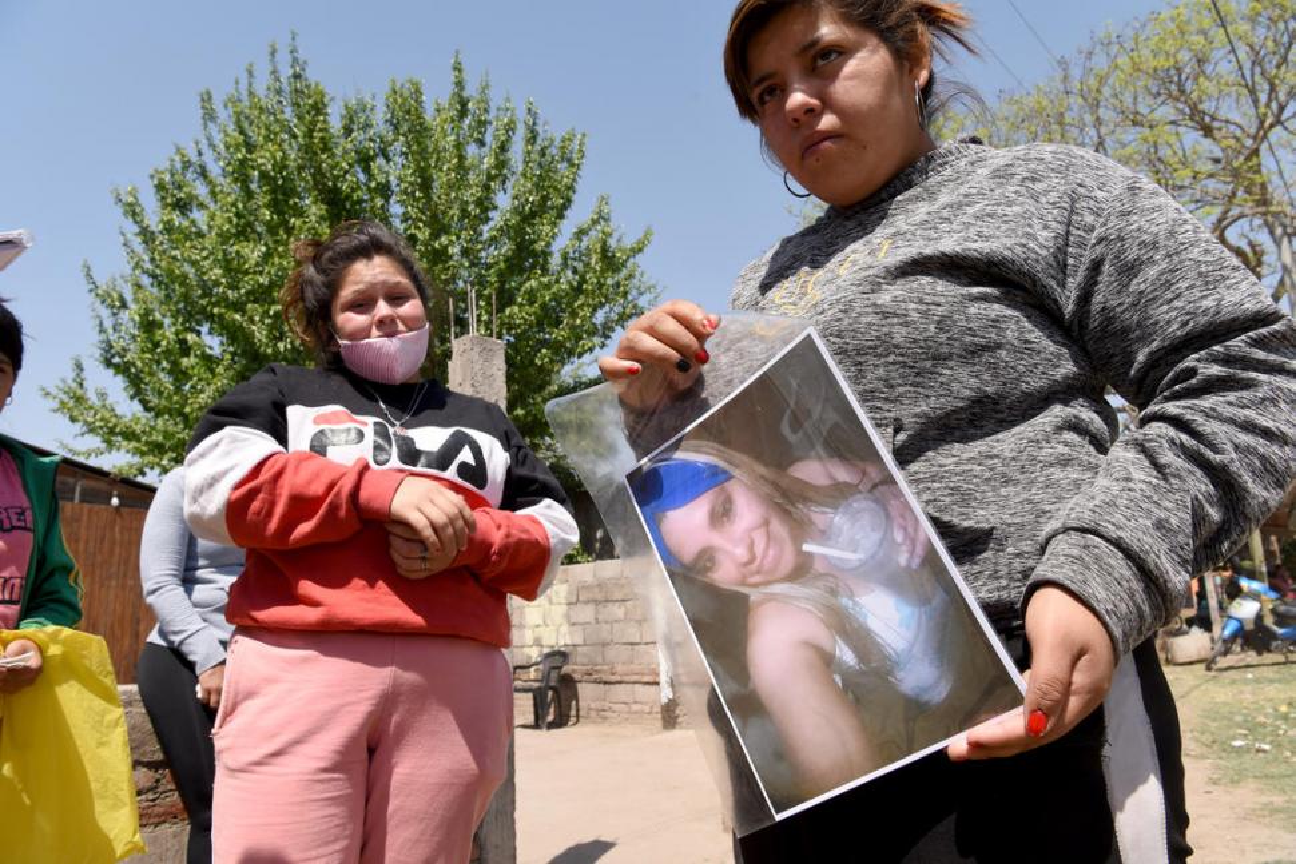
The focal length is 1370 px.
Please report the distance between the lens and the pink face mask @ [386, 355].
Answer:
79.4 in
